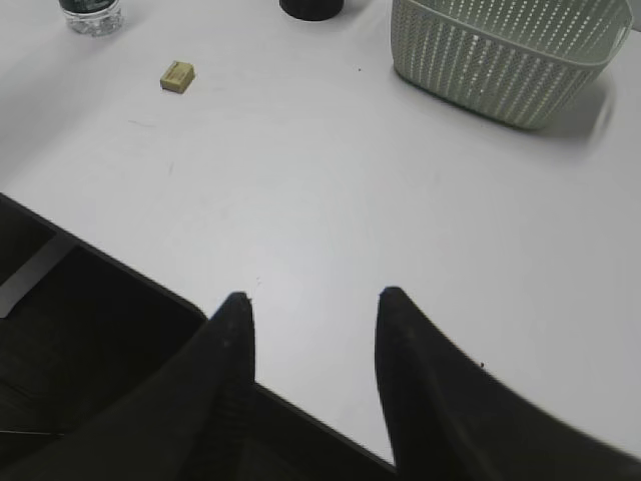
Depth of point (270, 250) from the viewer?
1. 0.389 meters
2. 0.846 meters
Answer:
1.
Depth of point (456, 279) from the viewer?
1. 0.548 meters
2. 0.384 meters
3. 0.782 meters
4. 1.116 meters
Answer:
2.
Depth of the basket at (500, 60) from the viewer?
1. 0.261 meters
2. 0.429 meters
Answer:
2.
